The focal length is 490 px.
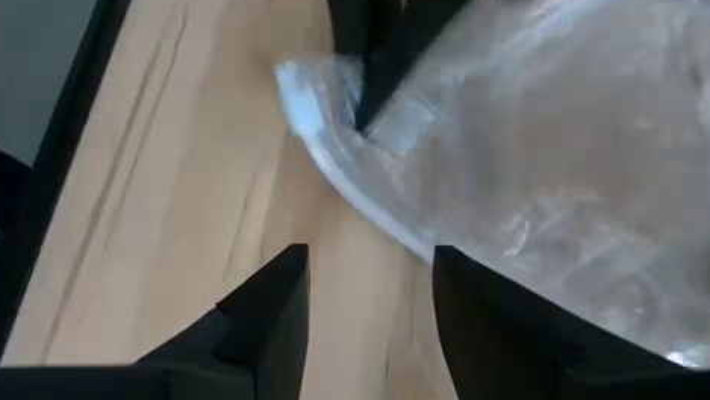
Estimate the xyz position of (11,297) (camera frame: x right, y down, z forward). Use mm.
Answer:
(-137, 39, 187)

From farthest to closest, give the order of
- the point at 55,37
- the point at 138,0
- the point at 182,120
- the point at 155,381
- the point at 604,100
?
the point at 55,37 → the point at 138,0 → the point at 182,120 → the point at 604,100 → the point at 155,381

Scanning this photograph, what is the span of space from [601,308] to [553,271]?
0.056 feet

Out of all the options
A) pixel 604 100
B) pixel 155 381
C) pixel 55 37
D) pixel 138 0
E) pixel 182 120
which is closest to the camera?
pixel 155 381

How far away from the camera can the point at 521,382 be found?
69 millimetres

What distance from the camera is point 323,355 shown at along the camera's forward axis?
0.163 meters

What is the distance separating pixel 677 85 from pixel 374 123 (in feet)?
0.345

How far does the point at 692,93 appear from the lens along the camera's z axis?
171 millimetres

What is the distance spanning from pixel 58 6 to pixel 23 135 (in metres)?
0.395

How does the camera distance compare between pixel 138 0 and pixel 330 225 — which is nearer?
pixel 330 225

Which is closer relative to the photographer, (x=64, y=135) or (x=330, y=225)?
(x=330, y=225)

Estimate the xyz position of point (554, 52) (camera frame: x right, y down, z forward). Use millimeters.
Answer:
(74, -55, 185)

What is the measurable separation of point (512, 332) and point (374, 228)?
105 millimetres

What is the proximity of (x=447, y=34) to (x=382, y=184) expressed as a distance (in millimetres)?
67

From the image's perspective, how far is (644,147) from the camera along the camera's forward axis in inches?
6.64

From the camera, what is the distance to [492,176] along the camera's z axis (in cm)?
17.4

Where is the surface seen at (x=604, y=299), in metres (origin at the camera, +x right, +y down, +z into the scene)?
(0.077, 0.030, 0.156)

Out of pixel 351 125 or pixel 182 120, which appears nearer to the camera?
pixel 351 125

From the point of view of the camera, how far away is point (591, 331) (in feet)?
0.227

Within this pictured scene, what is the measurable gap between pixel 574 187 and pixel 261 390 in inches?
5.50

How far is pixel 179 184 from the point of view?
0.193 meters

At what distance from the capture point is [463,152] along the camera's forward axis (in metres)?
0.179

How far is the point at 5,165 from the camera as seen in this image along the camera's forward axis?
0.793 meters
